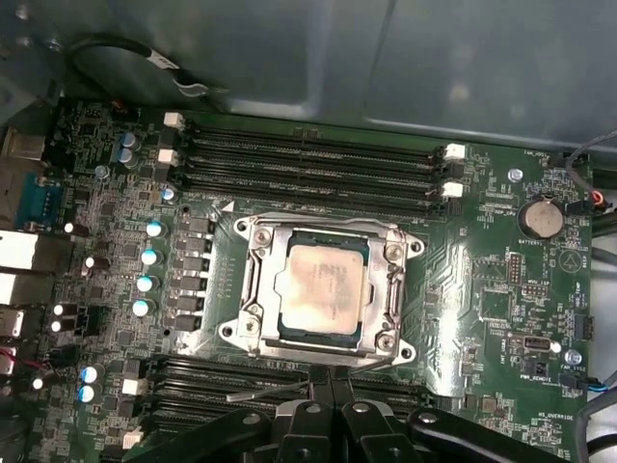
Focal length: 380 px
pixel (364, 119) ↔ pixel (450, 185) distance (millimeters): 58
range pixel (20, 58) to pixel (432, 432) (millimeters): 201
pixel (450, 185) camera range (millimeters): 191
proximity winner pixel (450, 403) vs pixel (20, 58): pixel (20, 58)
